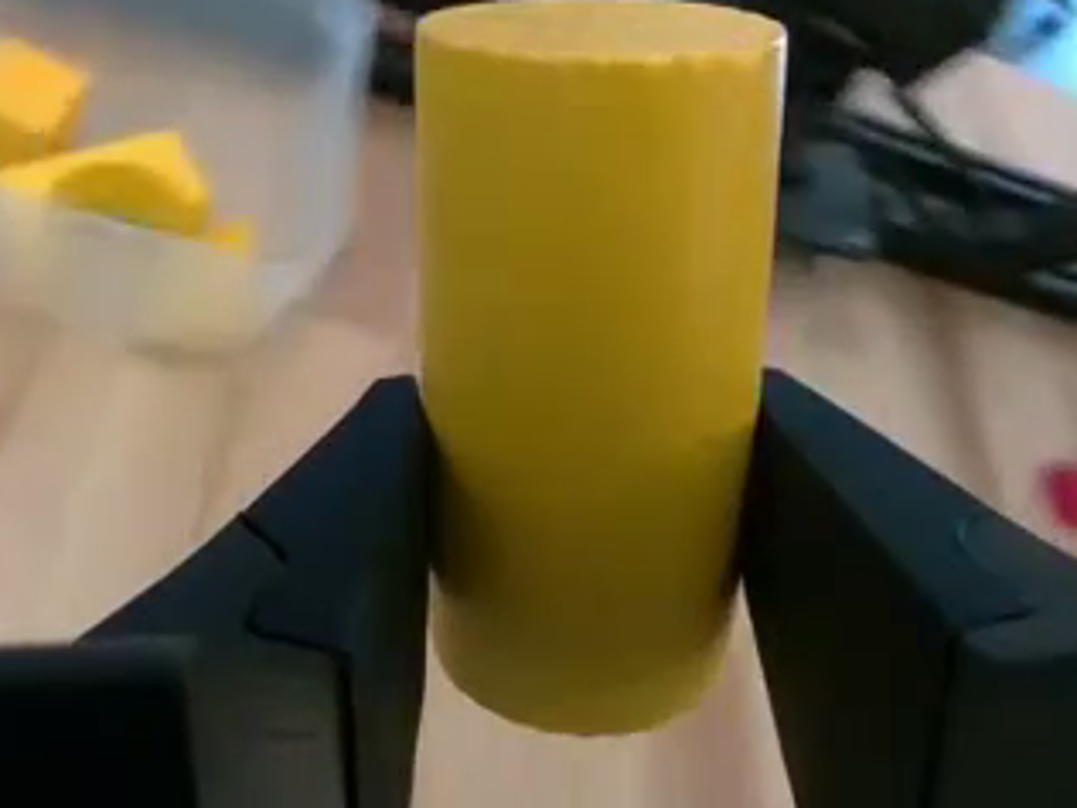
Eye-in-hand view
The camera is 30.8cm above the table.
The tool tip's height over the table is 21.9cm.
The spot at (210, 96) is 0.0cm above the table.
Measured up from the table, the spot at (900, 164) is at 1.7cm.
